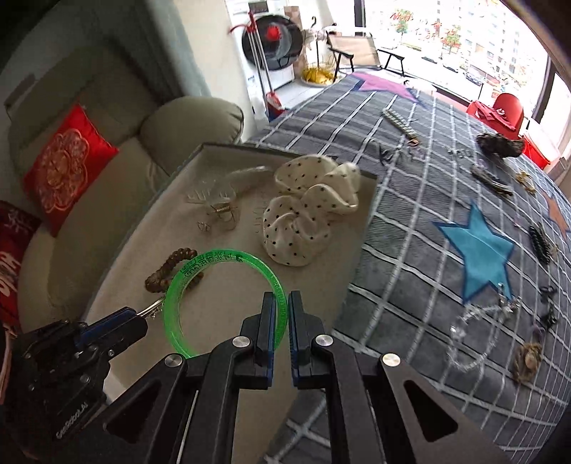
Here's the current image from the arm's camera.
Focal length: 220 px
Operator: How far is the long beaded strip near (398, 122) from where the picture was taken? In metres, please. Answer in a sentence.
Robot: The estimated depth of the long beaded strip near (398, 122) from the camera is 0.264 m.
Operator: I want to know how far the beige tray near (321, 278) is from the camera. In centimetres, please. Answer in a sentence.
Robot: Measured from the camera, the beige tray near (321, 278) is 17.0 cm away.
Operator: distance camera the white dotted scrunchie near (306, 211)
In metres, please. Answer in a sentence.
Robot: In this image, the depth of the white dotted scrunchie near (306, 211) is roughly 0.169 m.
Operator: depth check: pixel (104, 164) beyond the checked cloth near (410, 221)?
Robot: Yes
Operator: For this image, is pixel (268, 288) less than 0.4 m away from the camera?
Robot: Yes
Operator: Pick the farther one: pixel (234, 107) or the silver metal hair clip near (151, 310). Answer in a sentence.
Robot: As for pixel (234, 107) and the silver metal hair clip near (151, 310), the farther away is pixel (234, 107).
